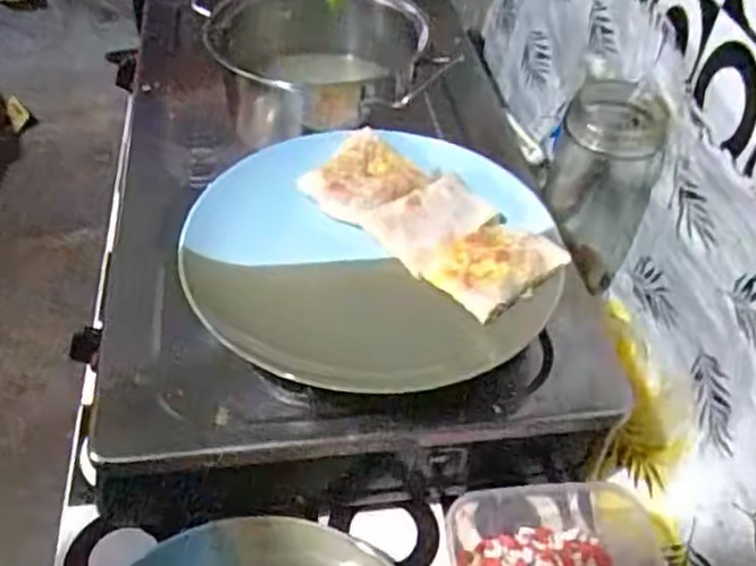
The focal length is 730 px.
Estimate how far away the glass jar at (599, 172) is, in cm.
66.0
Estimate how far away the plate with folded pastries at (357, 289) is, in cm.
52.4
